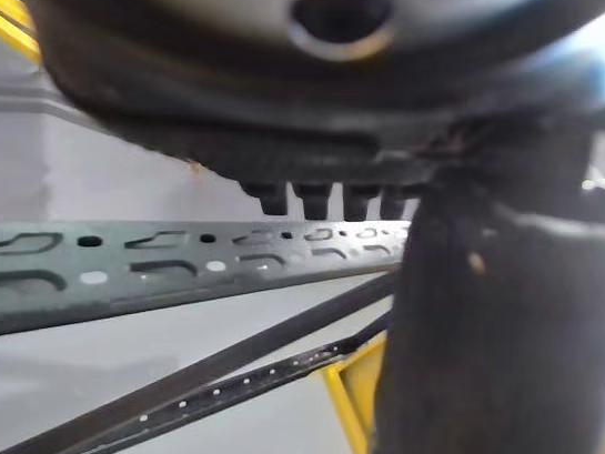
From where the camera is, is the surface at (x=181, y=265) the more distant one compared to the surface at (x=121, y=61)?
Yep.
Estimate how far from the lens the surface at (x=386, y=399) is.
I'd estimate 2.6 inches.
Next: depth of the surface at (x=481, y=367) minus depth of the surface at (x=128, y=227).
Something like -5.5 inches.
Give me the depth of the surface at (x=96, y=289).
About 6.3 inches from the camera.
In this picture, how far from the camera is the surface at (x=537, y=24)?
1.7 inches, roughly.
